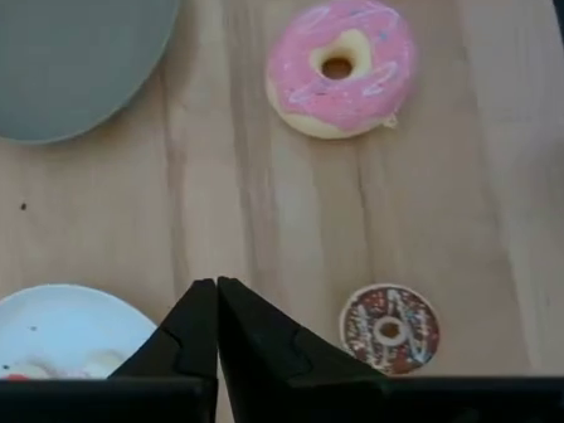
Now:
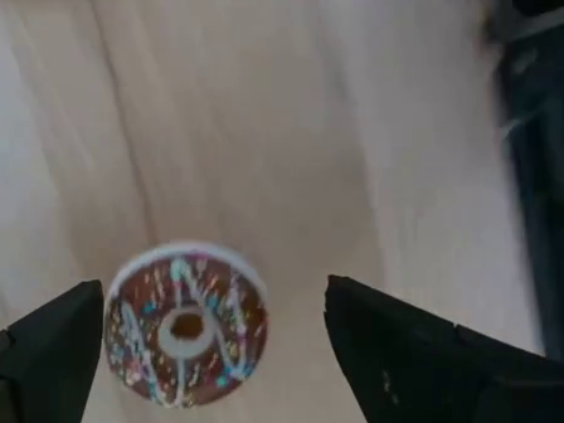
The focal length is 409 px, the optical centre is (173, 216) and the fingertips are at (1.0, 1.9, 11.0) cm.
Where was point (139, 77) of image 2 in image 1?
[377, 198]
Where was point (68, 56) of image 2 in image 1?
[340, 183]
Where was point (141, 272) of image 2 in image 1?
[371, 291]
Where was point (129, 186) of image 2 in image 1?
[363, 249]
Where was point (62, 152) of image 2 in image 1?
[329, 227]
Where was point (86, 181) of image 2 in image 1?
[339, 243]
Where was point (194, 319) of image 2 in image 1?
[394, 326]
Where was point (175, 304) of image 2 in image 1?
[387, 313]
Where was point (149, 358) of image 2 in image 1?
[369, 337]
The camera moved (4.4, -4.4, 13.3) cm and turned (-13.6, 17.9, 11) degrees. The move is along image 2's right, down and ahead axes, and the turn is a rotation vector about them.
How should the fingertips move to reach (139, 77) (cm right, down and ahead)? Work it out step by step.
Same point in image 1: (377, 198)
Lens distortion: small
With the camera's turn undone = (377, 198) rotated by (13.6, -17.9, -11) degrees = (225, 79)
Disparity in x = 225 - 139 = 86 px
Pixels from centre = 225 - 173 = 52 px
Depth = (focal length × move right - pixels from centre × move ahead) / disparity = (409 × 4.4 - 52 × 13.3) / 86 = (1799.6 - 691.6) / 86 = 1108 / 86 = 12.9 cm
Right of the camera = (x - centre x) × depth / focal length = (139 - 173) × 12.9 / 409 = -1.1 cm
Down from the camera = (y - centre y) × depth / focal length = (77 - 216) × 12.9 / 409 = -4.4 cm
From the fingertips = (right, down, depth) - fingertips = (-1.1, -4.4, 12.9) - (1.0, 1.9, 11.0) = (-2.1, -6.3, 1.9) cm
Between the fingers? no
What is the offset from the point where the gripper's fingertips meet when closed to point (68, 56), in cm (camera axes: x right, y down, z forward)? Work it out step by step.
Same point in image 1: (340, 183)
Lens distortion: small
With the camera's turn undone = (340, 183) rotated by (13.6, -17.9, -11) degrees = (191, 68)
Disparity in x = 191 - 68 = 123 px
Pixels from centre = 191 - 173 = 18 px
Depth = (focal length × move right - pixels from centre × move ahead) / disparity = (409 × 4.4 - 18 × 13.3) / 123 = (1799.6 - 239.4) / 123 = 1560.2 / 123 = 12.7 cm
Right of the camera = (x - centre x) × depth / focal length = (68 - 173) × 12.7 / 409 = -3.3 cm
Down from the camera = (y - centre y) × depth / focal length = (56 - 216) × 12.7 / 409 = -5.0 cm
From the fingertips = (right, down, depth) - fingertips = (-3.3, -5.0, 12.7) - (1.0, 1.9, 11.0) = (-4.3, -6.9, 1.7) cm
Between the fingers? no
